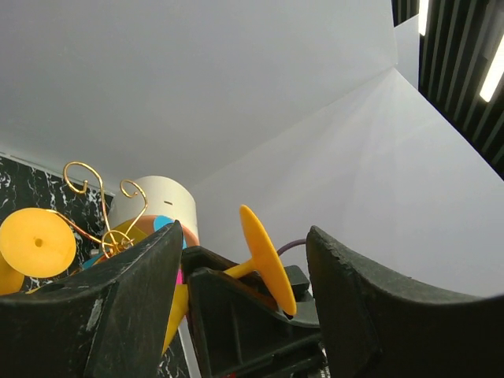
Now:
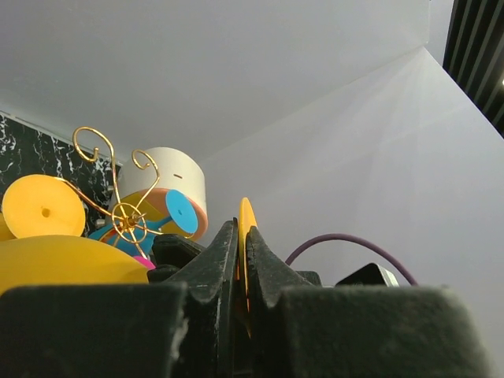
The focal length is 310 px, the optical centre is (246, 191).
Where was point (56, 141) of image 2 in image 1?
[49, 176]
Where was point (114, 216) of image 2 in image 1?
[104, 244]
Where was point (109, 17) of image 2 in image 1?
[97, 59]
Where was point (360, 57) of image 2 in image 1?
[335, 81]
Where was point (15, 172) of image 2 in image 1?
[10, 207]
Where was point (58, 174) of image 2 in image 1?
[52, 207]
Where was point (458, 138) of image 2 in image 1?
[433, 150]
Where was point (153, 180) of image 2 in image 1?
[141, 208]
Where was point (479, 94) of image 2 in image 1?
[460, 106]
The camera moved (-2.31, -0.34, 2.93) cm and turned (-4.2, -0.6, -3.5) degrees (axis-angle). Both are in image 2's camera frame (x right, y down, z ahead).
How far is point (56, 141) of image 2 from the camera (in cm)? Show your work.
In image 1: (49, 176)
Lens distortion: small
Without the rotation = (49, 176) rotated by (4.2, 0.6, 3.5) degrees = (54, 141)
Parallax in x = 54 - 56 = -2 px, too small to triangulate
Depth by eye ≈ 76.9 cm
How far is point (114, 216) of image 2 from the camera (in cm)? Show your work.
In image 1: (104, 244)
Lens distortion: small
Without the rotation = (104, 244) rotated by (4.2, 0.6, 3.5) degrees = (107, 212)
Parallax in x = 107 - 114 = -7 px, too small to triangulate
Depth by eye ≈ 38.2 cm
